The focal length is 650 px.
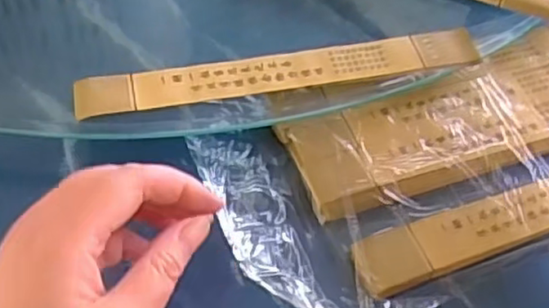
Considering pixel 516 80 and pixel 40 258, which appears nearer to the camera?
pixel 40 258

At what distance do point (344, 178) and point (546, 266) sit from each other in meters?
0.127

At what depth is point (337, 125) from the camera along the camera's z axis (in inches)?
16.41

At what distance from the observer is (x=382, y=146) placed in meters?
0.411

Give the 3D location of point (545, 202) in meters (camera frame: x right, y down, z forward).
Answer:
(0.164, 0.029, 0.399)

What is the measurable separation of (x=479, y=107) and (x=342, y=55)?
9.6cm

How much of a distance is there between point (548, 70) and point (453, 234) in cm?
15.4

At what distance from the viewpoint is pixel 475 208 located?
39.2 cm

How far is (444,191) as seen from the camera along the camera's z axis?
0.396 meters

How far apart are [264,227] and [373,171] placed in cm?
7.4

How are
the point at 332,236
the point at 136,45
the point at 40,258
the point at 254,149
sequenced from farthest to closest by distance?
the point at 136,45 > the point at 254,149 > the point at 332,236 > the point at 40,258

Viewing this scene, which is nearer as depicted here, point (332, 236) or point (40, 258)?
point (40, 258)

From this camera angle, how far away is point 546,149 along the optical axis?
42.4 centimetres

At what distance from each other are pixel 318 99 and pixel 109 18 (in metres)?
0.174

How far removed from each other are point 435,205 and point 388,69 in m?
0.095

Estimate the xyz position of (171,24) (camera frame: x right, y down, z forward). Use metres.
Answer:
(-0.076, -0.096, 0.481)

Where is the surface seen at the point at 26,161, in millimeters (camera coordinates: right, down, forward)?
(-157, 5, 411)

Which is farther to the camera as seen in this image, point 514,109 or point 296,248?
point 514,109

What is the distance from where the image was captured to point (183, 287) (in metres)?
0.433

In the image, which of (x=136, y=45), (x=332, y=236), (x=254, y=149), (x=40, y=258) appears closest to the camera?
(x=40, y=258)

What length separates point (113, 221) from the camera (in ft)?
0.890

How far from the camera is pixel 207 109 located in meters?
0.430

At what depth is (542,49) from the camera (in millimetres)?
468
